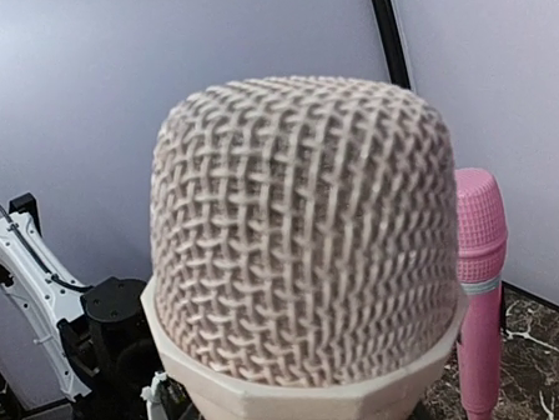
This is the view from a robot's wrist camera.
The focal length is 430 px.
### Along the viewing direction, how far away is pixel (61,208)?
[1] 180 inches
[2] 51 inches
[3] 28 inches
[4] 96 inches
[3] 28 inches

### What's the distance to pixel (307,65) from the camera position?
[1] 59 inches
[2] 32 inches
[2] 32 inches

### Now determine: pixel (101,300) or pixel (547,235), which is farther from the camera?
[1] pixel (101,300)
[2] pixel (547,235)
[2] pixel (547,235)

### pixel (71,349) further from lens than pixel (557,403)
[1] No
[2] Yes
[1] No

### Estimate the camera's range to pixel (495,293).
[1] 7 inches
[2] 13 inches
[3] 5 inches
[4] 9 inches
[4] 9 inches

### Roughly how far is pixel (101,300) from pixel (495,293) in the actual scene?
[1] 11 inches
[2] 21 inches
[1] 11 inches

